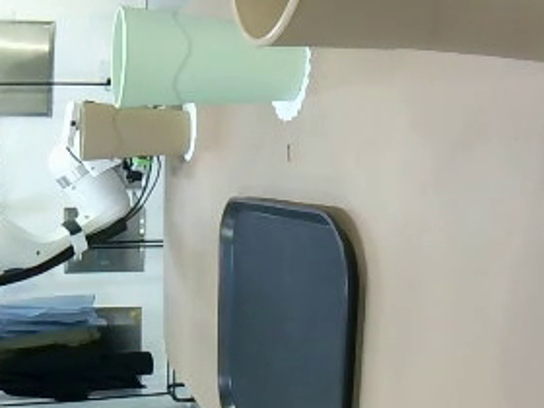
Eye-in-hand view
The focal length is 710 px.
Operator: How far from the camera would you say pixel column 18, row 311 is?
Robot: Roughly 4.03 m
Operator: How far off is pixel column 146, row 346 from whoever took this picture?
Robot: Roughly 4.36 m
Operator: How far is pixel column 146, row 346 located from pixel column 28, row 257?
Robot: Roughly 3.41 m
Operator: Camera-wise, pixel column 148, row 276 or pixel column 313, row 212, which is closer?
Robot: Pixel column 313, row 212
